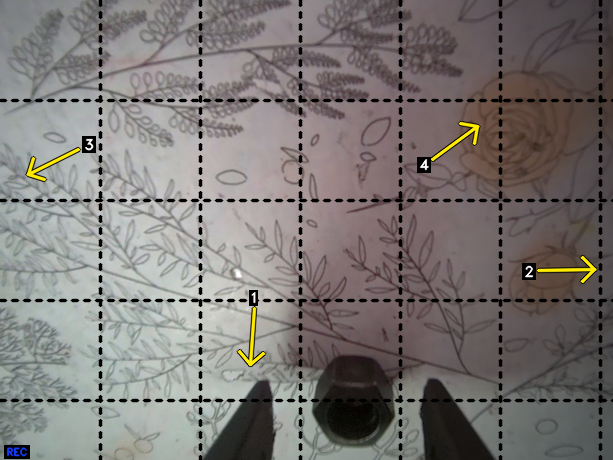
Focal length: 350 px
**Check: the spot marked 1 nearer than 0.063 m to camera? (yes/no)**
No.

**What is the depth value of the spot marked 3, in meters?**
0.104 m.

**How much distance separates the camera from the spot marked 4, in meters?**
0.080 m.

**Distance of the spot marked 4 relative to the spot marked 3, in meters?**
0.120 m.

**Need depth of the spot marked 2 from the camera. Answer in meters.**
0.086 m.

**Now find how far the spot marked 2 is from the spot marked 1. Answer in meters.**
0.103 m.

